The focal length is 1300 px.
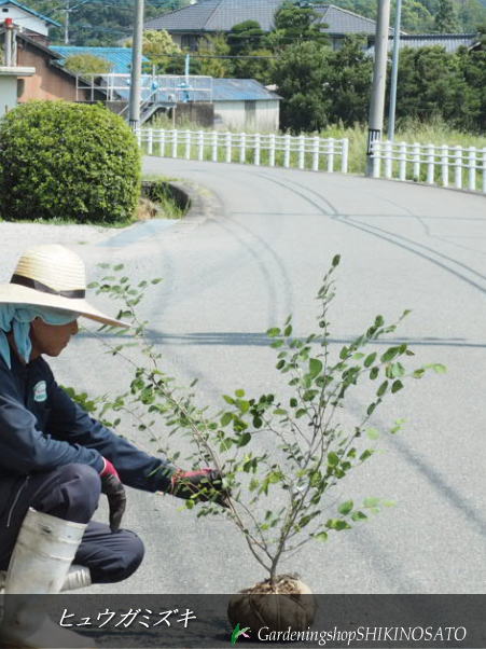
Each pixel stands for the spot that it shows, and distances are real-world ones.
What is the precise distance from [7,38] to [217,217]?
2189 cm

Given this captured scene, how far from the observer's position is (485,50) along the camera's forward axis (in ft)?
232

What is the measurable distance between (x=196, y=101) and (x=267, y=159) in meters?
23.0

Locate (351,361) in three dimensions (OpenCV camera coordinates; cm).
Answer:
(75, 25, 890)

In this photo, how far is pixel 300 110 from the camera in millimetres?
66250

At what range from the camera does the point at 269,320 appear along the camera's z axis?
10547 mm

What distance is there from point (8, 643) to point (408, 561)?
1824mm

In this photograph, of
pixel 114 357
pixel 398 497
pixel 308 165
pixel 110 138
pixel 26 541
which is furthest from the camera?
pixel 308 165

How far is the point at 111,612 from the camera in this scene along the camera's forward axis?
4.43 meters

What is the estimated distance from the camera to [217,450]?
6.57 m

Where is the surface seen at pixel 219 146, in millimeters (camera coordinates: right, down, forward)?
(-812, -6111, 44469)

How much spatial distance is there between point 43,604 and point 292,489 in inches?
36.2

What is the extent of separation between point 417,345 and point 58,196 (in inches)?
368

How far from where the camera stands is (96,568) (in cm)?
418

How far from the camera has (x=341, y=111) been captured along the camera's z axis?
63.2 m

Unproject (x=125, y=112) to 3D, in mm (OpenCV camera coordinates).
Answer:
(-5351, -9646, 59125)

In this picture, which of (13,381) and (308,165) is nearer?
(13,381)

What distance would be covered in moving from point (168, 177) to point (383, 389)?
861 inches

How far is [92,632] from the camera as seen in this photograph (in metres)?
4.23

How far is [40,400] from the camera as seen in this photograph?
13.6 feet

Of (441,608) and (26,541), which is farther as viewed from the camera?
(441,608)

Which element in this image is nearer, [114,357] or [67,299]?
[67,299]

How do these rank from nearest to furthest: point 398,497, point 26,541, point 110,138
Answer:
point 26,541 < point 398,497 < point 110,138
